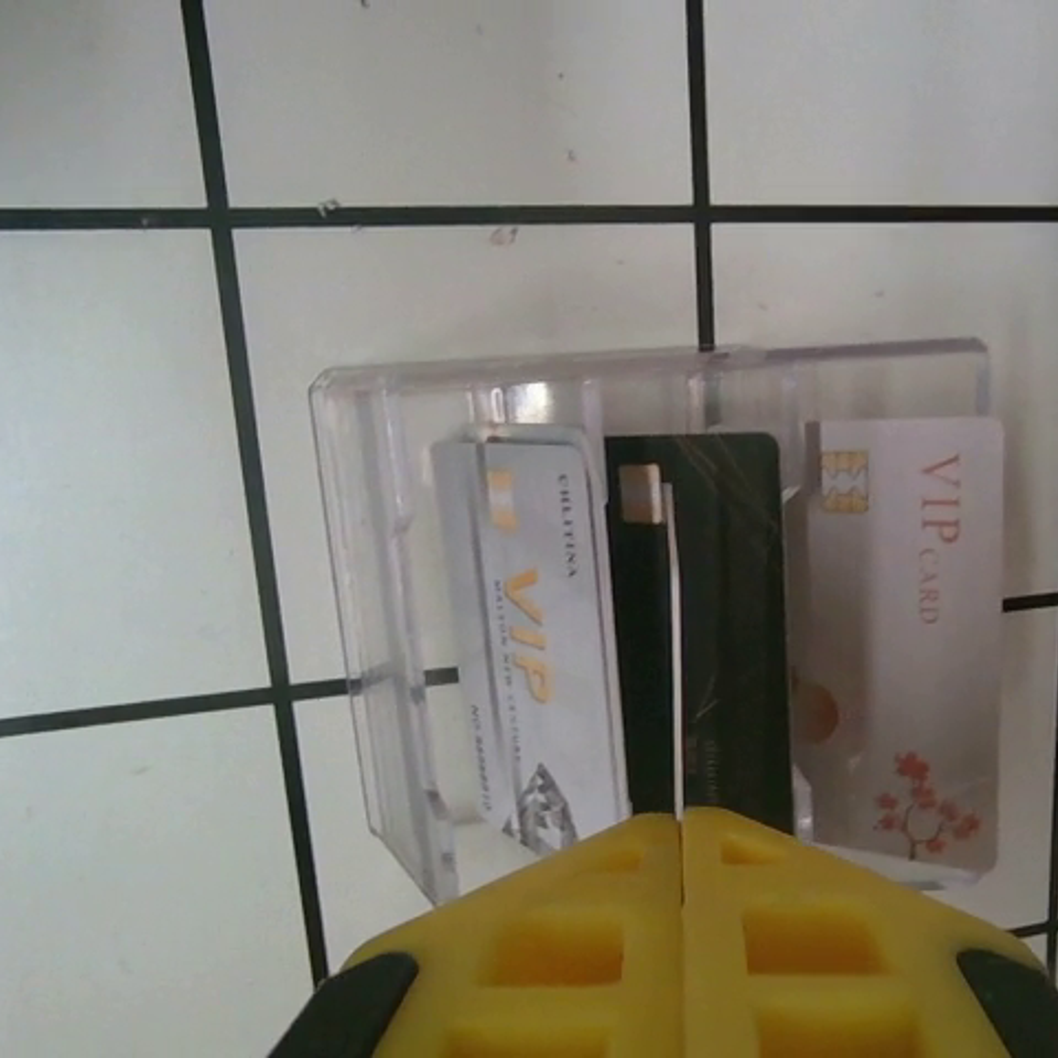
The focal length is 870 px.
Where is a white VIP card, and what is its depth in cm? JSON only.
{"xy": [909, 640], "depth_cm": 16.0}
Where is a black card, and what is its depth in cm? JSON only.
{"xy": [732, 620], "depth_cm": 15.3}
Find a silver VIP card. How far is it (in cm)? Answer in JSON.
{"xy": [534, 706], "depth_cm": 16.9}
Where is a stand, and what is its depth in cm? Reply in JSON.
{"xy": [378, 574], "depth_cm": 19.0}
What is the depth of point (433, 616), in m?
0.194
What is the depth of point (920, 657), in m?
0.160
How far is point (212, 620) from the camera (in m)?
0.184
